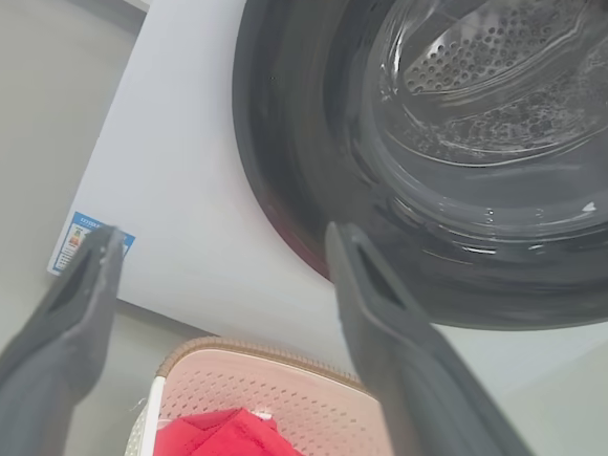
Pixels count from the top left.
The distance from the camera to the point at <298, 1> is 34 cm.
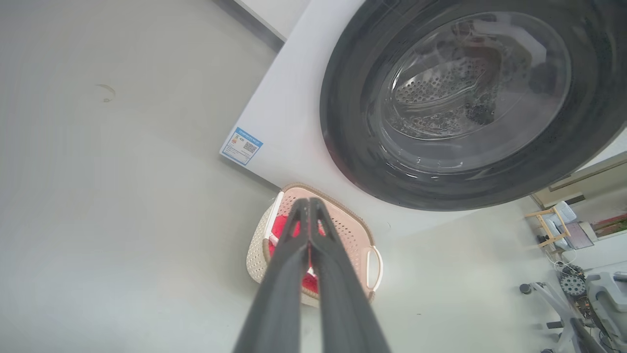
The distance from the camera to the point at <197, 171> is 60 cm.
